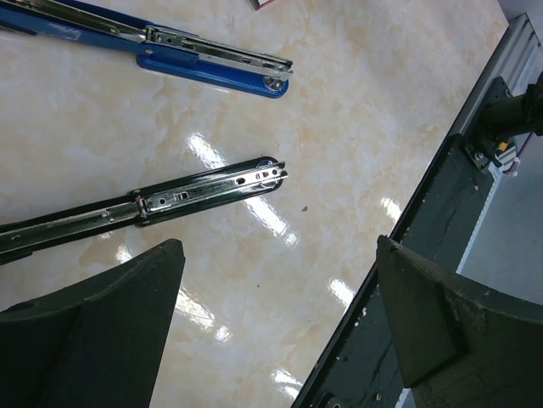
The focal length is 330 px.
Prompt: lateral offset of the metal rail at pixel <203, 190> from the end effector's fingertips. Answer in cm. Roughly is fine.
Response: 6 centimetres to the left

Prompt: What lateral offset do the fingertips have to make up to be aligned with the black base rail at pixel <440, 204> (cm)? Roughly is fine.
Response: 24 centimetres to the right

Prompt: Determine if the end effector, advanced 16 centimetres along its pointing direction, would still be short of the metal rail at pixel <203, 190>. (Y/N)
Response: N

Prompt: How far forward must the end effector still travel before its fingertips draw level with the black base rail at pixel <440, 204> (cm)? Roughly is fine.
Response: approximately 23 centimetres

